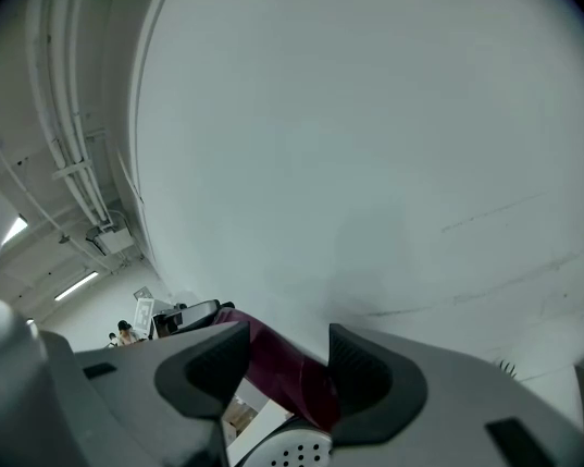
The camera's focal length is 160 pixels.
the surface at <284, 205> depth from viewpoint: 27 centimeters
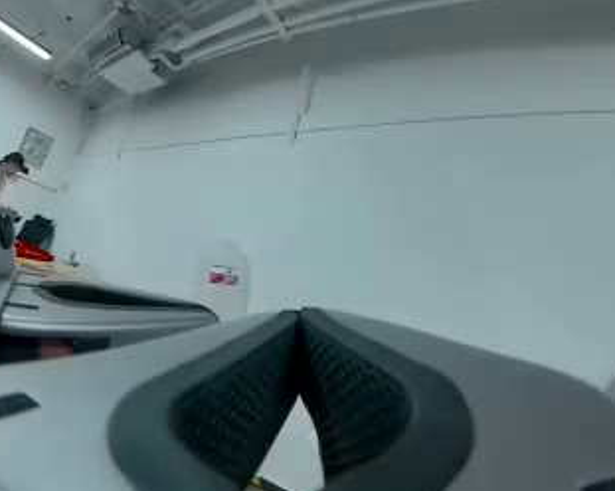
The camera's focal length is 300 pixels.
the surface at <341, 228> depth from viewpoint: 167 centimeters
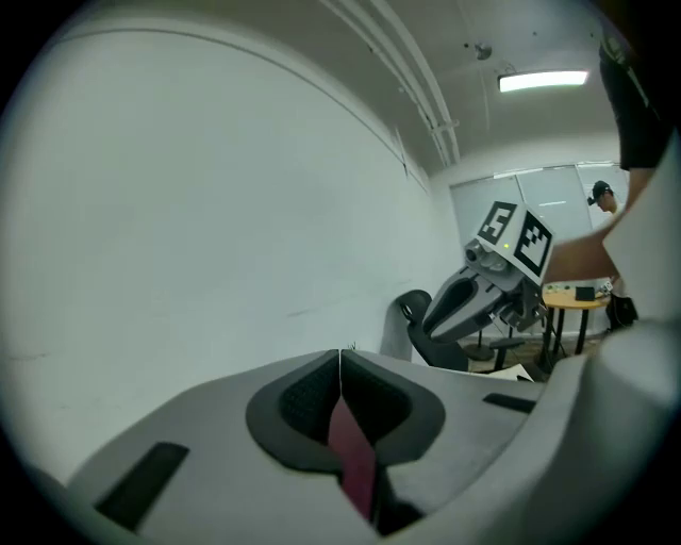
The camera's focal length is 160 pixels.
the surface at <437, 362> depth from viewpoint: 65 centimeters
